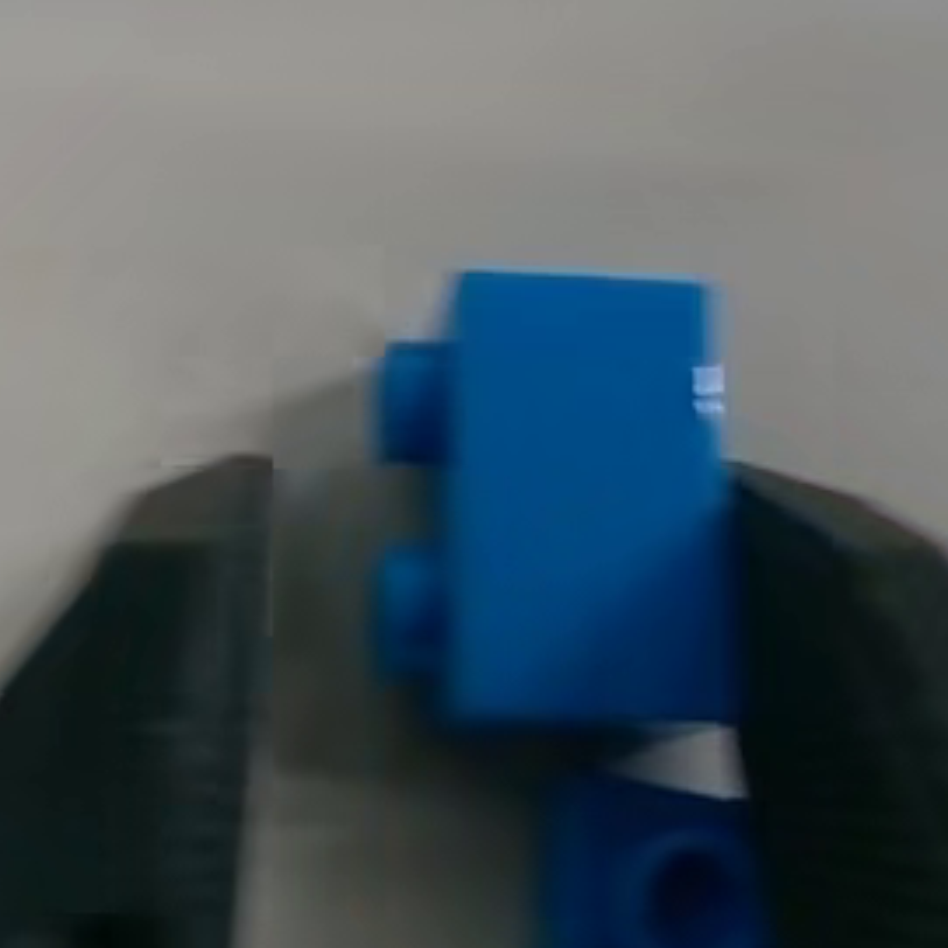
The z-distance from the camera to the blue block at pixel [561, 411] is 0.099 metres.
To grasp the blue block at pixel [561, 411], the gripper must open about 0.020 metres.
